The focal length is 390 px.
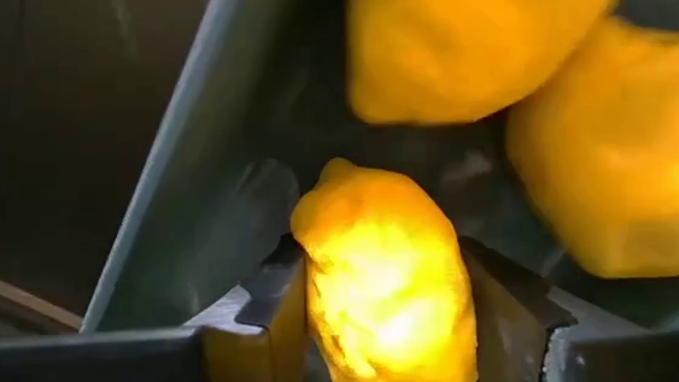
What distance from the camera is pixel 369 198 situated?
0.092m

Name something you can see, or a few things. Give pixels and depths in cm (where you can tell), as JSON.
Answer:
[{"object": "lemon", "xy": [385, 283], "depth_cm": 8.4}, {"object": "blue tub", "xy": [193, 198]}]

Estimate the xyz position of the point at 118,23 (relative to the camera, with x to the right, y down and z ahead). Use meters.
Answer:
(-0.061, -0.046, 0.109)

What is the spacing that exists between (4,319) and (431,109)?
0.184 metres

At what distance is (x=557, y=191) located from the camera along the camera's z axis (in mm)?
94

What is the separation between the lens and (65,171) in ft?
0.427

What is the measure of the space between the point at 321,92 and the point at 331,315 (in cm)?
6.2

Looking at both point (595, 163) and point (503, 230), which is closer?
point (595, 163)

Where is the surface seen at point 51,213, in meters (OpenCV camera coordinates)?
(-0.099, 0.008, 0.138)

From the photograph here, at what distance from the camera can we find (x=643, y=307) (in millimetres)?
109

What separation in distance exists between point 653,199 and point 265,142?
100mm

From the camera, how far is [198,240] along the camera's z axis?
5.40 inches

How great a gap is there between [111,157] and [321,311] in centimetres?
8.7

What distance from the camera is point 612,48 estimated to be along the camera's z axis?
0.080m

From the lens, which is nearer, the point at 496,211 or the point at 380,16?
the point at 380,16

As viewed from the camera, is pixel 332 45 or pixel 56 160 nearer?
pixel 332 45

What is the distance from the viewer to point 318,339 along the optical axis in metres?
0.091

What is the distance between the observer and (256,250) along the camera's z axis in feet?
0.455
